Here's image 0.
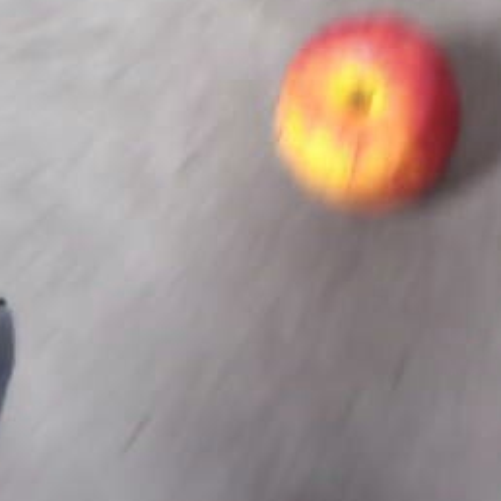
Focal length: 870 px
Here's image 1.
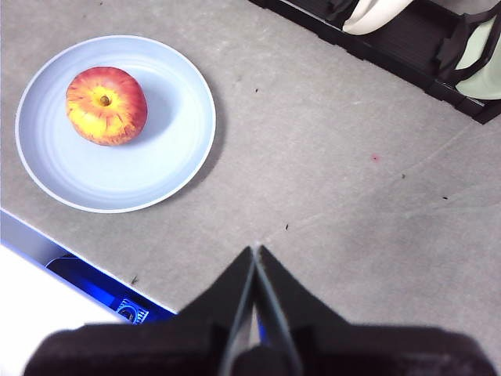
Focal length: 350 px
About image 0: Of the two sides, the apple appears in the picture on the right.
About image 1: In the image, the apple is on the left.
